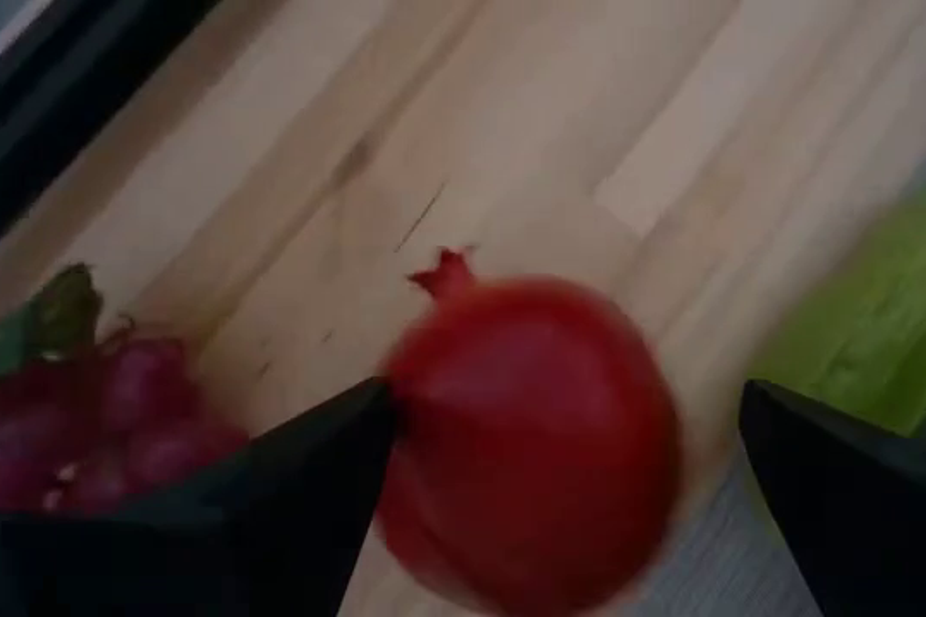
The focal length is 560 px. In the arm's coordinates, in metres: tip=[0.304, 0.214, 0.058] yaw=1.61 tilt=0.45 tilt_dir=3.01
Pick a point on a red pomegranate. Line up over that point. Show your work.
Red pomegranate: pixel (533, 435)
Spot straight below the gripper: (579, 410)
Offset right in the image ≈ -0.009 m
Offset up in the image ≈ -0.005 m
Image right, in the arm's axes = (cos(yaw), sin(yaw)) = (cos(1.61), sin(1.61)) = (-0.039, 0.999)
Image up, in the arm's axes = (-sin(yaw), cos(yaw)) = (-0.999, -0.039)
Move = offset right * image right + offset up * image up = -0.009 * (-0.039, 0.999) + (-0.005) * (-0.999, -0.039) = (0.005, -0.009) m
New position = tip + move = (0.304, 0.214) + (0.005, -0.009) = (0.309, 0.205) m
Length of the move = sqrt(0.005^2 + (-0.009)^2) = 0.010 m
Lined up already (within 0.02 m)? 0.010 < 0.02, so yes
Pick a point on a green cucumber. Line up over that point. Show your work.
Green cucumber: pixel (913, 308)
Spot straight below the gripper: (579, 410)
Offset right in the image ≈ 0.100 m
Offset up in the image ≈ 0.023 m
Image right, in the arm's axes = (cos(yaw), sin(yaw)) = (cos(1.61), sin(1.61)) = (-0.039, 0.999)
Image up, in the arm's axes = (-sin(yaw), cos(yaw)) = (-0.999, -0.039)
Move = offset right * image right + offset up * image up = 0.100 * (-0.039, 0.999) + 0.023 * (-0.999, -0.039) = (-0.027, 0.099) m
New position = tip + move = (0.304, 0.214) + (-0.027, 0.099) = (0.277, 0.313) m
Length of the move = sqrt((-0.027)^2 + 0.099^2) = 0.103 m
Lined up already (within 0.02 m)? 0.103 >= 0.02, so no
